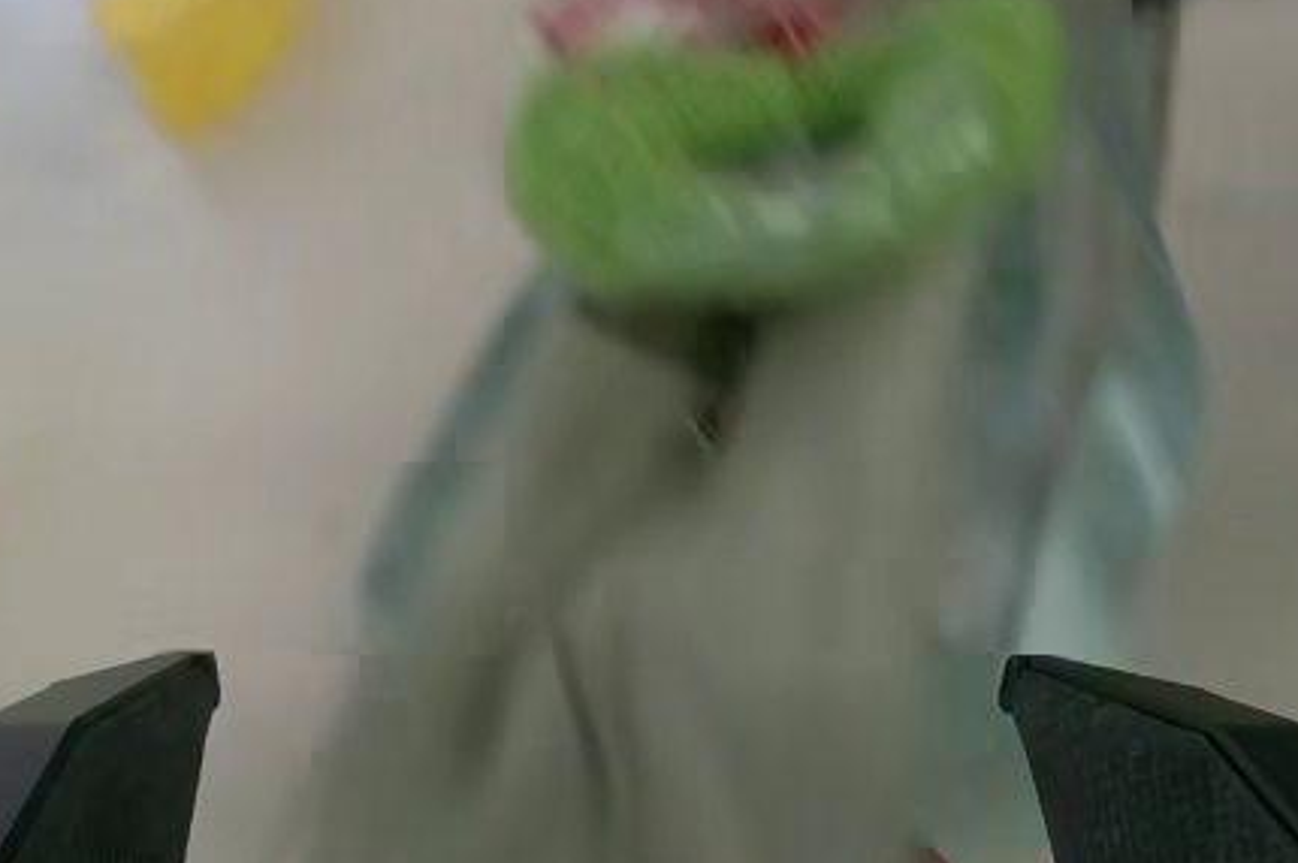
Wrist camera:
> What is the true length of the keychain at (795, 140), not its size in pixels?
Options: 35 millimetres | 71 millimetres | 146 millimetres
71 millimetres
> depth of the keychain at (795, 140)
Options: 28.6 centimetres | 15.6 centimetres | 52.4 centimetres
15.6 centimetres
